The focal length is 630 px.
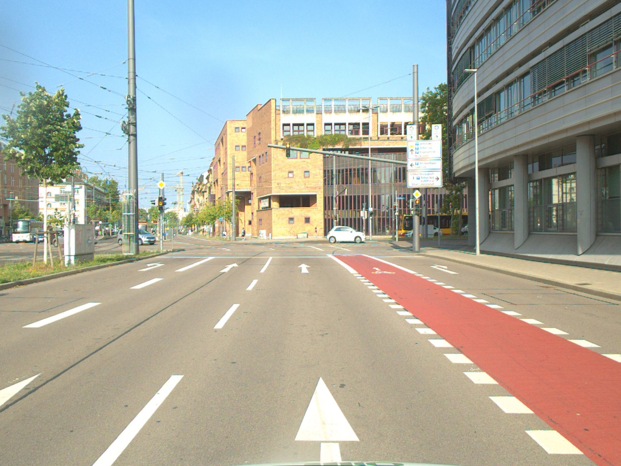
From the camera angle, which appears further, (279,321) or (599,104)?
(599,104)

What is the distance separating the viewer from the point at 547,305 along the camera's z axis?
12702mm

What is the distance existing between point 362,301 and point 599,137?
13.3 m

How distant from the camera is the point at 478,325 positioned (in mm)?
10019

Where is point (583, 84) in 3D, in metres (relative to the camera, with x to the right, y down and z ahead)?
(8.83, -4.56, 20.09)

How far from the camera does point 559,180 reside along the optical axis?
2460cm

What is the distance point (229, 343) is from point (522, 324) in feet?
16.1

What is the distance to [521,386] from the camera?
20.4ft

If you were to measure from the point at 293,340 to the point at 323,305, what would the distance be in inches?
161

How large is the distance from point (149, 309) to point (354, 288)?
20.2 ft

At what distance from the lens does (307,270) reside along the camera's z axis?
22562mm

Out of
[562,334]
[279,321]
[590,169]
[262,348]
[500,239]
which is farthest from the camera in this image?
[500,239]

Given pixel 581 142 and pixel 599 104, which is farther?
pixel 581 142

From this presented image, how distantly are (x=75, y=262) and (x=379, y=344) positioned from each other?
1725 centimetres

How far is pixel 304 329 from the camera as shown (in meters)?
9.59

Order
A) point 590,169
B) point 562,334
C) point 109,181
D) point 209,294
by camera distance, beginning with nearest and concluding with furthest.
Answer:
point 562,334, point 209,294, point 590,169, point 109,181

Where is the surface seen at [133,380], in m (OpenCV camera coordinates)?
(-1.78, 1.42, 6.37)

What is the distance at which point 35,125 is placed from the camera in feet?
65.1

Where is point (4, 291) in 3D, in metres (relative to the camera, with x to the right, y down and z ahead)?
(-7.05, 1.30, 14.58)

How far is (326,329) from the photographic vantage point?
31.3 ft

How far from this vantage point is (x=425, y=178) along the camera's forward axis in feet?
132

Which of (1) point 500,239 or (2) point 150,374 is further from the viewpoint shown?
(1) point 500,239

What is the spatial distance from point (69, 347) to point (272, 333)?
277 centimetres
